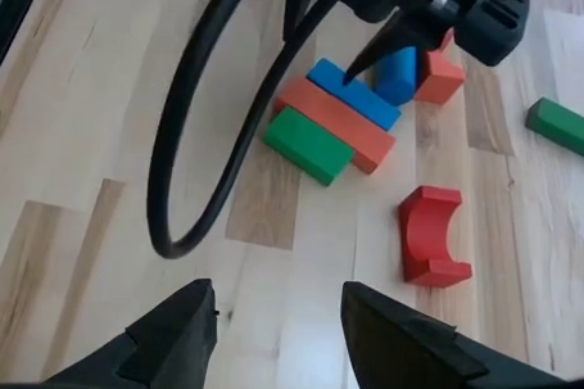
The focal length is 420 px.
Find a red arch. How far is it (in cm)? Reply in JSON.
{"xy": [431, 203], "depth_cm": 27.4}
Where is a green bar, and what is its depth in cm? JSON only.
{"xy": [303, 141], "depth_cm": 29.4}
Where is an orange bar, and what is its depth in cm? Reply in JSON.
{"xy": [303, 95], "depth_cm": 30.9}
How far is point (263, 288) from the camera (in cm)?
26.5
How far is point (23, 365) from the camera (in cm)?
23.2
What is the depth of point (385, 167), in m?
0.311
